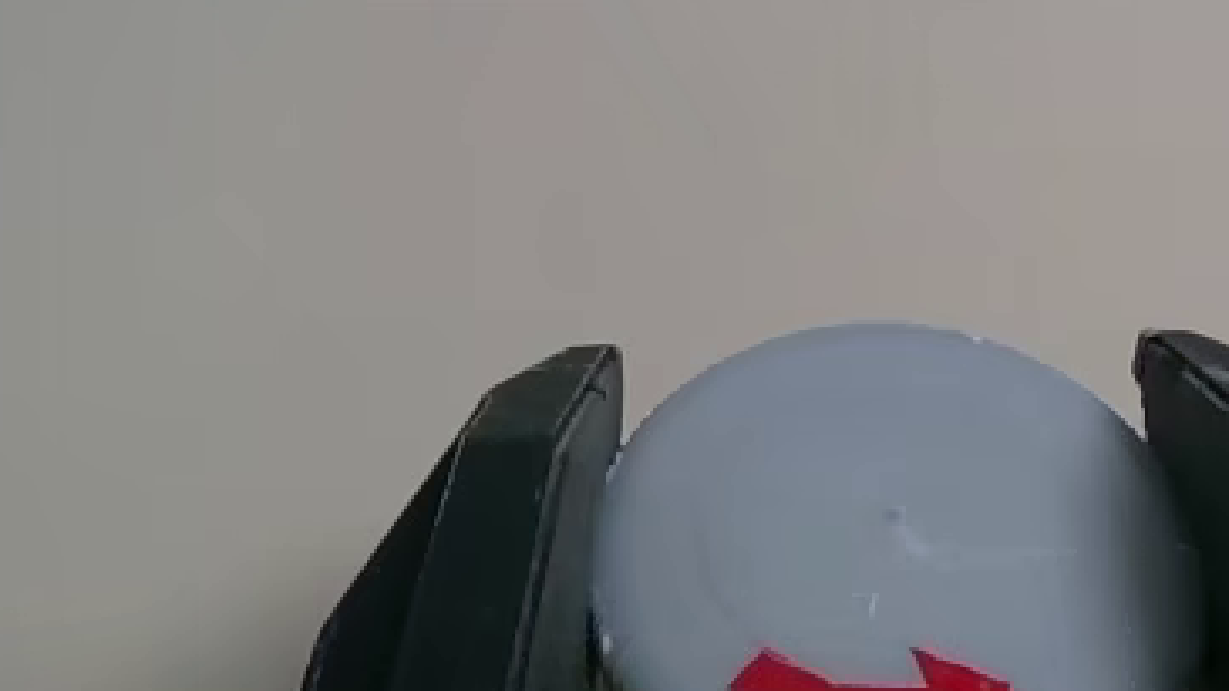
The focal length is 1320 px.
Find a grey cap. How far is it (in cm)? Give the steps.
Location: (890, 601)
Opposite edges: (594, 603), (1197, 603)
Size in the image = 1197 - 594 = 603 px
Actual size ≈ 4.8 cm
Distance from the camera = focal length * actual size / size in the image = 1320 * 4.8 / 603 = 10.5 cm
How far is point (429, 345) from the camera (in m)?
0.231
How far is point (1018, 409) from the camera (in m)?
0.116
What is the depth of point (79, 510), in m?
0.207
